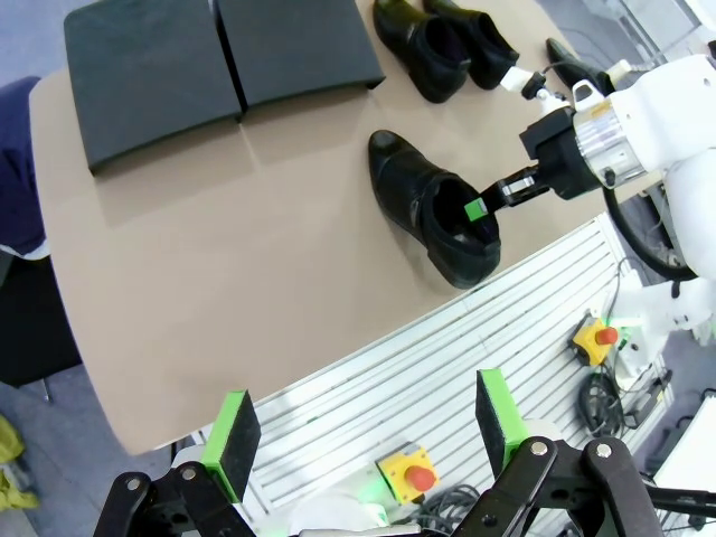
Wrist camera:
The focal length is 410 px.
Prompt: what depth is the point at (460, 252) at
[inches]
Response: 18.5 inches

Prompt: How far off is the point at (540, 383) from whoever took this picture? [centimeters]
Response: 76.2 centimeters

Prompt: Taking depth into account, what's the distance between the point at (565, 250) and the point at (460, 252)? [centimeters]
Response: 52.0 centimeters

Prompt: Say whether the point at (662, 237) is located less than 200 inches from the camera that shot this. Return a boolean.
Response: true

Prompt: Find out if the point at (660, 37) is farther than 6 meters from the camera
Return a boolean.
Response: false

